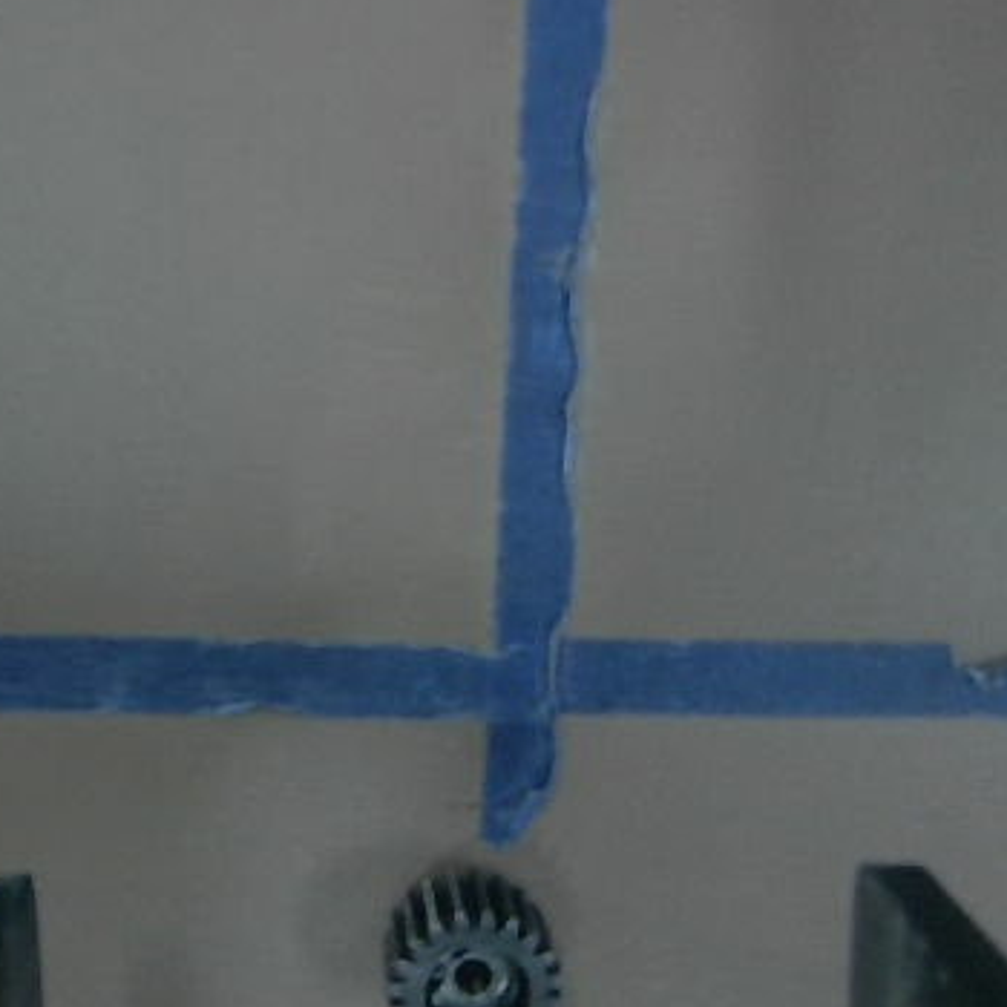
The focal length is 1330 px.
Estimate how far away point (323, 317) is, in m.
0.164
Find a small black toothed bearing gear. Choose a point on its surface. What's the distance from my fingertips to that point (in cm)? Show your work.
Where the fingertips would meet: at (436, 898), depth ≈ 16.0 cm
Small black toothed bearing gear: at (476, 973), depth ≈ 17.4 cm
Ahead = object depth - fingertip depth = 17.4 - 16.0 = 1.4 cm
Right of the fingertips ≈ 0.6 cm
Down from the fingertips ≈ 1.5 cm
Total distance = √(ahead² + right² + down²) = √(1.4² + 0.6² + 1.5²) = 2.1 cm
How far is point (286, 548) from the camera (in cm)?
16.8
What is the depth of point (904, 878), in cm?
13.9
